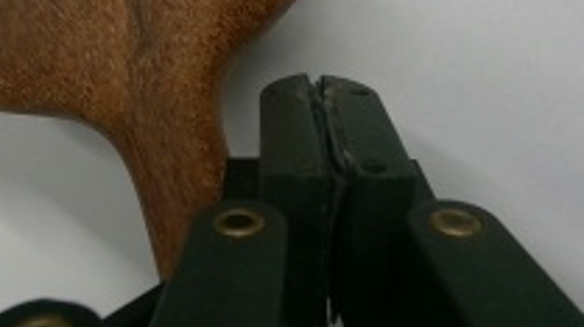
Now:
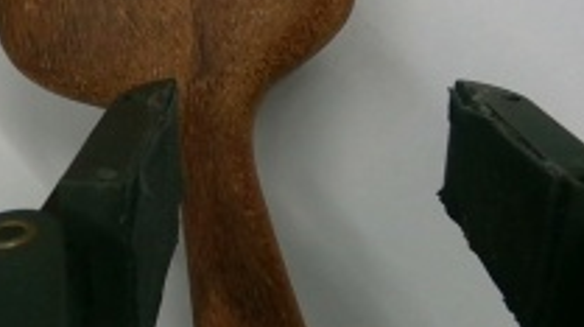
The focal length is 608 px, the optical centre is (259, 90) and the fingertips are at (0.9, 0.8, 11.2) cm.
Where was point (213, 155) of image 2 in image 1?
[171, 145]
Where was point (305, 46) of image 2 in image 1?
[267, 2]
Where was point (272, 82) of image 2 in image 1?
[234, 49]
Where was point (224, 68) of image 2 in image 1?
[170, 39]
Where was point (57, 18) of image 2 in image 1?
out of view
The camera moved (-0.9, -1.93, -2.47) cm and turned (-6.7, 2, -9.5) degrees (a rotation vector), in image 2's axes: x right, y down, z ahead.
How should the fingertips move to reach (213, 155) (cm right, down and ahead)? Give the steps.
Same point in image 1: (171, 145)
Lens distortion: small
Corrected for the turn = (171, 145) rotated by (6.7, -2, 9.5) degrees = (147, 57)
Disparity in y = 57 - 155 = -98 px
Pixels from centre = 57 - 90 = -33 px
Depth = (focal length * move down - pixels from centre * move ahead) / disparity = (608 * (-1.93) - (-33) * (-2.47)) / (-98) = (-1173.44 - 81.51) / (-98) = -1254.95 / (-98) = 12.8 cm
Right of the camera = (x - centre x) * depth / focal length = (213 - 259) * 12.8 / 608 = -1.0 cm
Down from the camera = (y - centre y) * depth / focal length = (155 - 90) * 12.8 / 608 = 1.4 cm
Offset = (right, down, depth) - fingertips = (-1.0, 1.4, 12.8) - (0.9, 0.8, 11.2) = (-1.9, 0.6, 1.6) cm
Would the fingertips close on that exact spot? maybe
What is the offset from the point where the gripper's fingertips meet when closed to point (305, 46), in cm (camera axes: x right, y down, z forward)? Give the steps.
Same point in image 1: (267, 2)
Lens distortion: small
Corrected for the turn = (267, 2) rotated by (6.7, -2, 9.5) degrees = (267, -71)
Disparity in y = -71 - 46 = -117 px
Pixels from centre = -71 - 90 = -161 px
Depth = (focal length * move down - pixels from centre * move ahead) / disparity = (608 * (-1.93) - (-161) * (-2.47)) / (-117) = (-1173.44 - 397.67) / (-117) = -1571.11 / (-117) = 13.4 cm
Right of the camera = (x - centre x) * depth / focal length = (305 - 259) * 13.4 / 608 = 1.0 cm
Down from the camera = (y - centre y) * depth / focal length = (46 - 90) * 13.4 / 608 = -1.0 cm
Offset = (right, down, depth) - fingertips = (1.0, -1.0, 13.4) - (0.9, 0.8, 11.2) = (0.1, -1.8, 2.2) cm
Would the fingertips close on that exact spot? no
